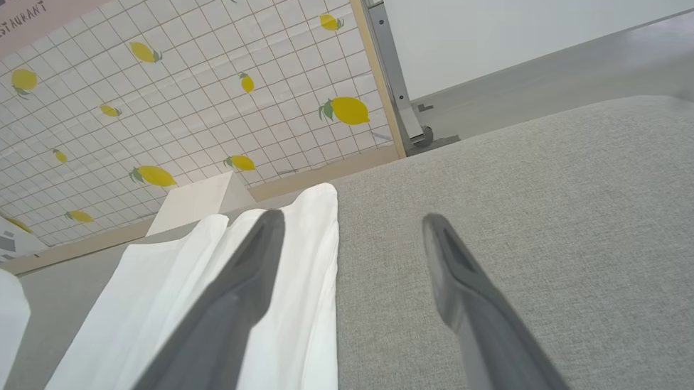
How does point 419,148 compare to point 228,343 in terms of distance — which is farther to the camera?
point 419,148

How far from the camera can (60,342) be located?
364 millimetres

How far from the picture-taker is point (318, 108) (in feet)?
2.698

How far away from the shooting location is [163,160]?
915mm

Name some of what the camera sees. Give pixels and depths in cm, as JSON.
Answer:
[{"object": "garment", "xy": [291, 332], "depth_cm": 27.3}]

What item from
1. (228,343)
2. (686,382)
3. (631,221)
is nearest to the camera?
(228,343)

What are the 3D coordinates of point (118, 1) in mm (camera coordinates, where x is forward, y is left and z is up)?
(660, 449, 381)

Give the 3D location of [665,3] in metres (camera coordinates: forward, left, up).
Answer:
(0.844, -0.799, 0.481)

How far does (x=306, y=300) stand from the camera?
0.291 metres

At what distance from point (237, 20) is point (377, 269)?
62.4cm

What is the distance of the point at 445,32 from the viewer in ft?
2.886

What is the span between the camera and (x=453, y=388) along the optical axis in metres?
0.213

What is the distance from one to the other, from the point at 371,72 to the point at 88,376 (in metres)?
0.696

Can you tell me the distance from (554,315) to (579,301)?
2.0cm

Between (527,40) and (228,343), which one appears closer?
(228,343)

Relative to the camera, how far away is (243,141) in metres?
0.884

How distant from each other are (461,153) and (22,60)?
3.087 feet

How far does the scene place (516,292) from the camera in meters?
0.243
